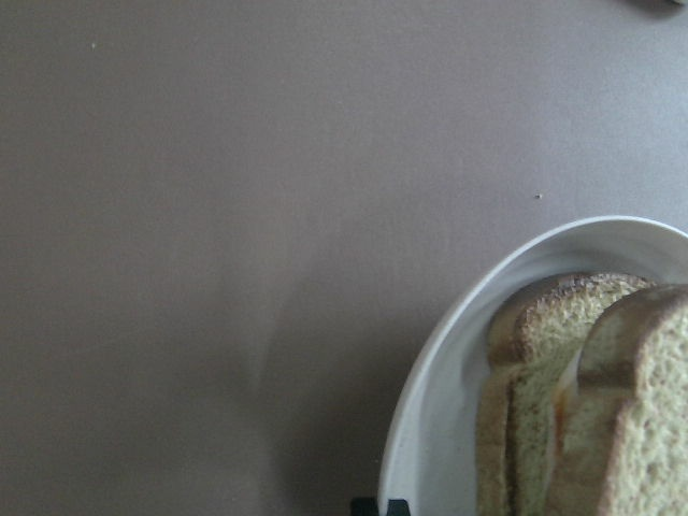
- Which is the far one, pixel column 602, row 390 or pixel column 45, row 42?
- pixel column 45, row 42
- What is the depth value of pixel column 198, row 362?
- 177 mm
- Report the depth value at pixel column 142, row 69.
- 181 mm
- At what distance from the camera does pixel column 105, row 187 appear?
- 172 mm
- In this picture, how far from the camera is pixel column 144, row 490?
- 168 mm
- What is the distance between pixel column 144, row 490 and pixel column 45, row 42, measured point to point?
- 156 mm
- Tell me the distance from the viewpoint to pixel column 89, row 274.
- 168 mm
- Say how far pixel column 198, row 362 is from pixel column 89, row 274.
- 47 mm
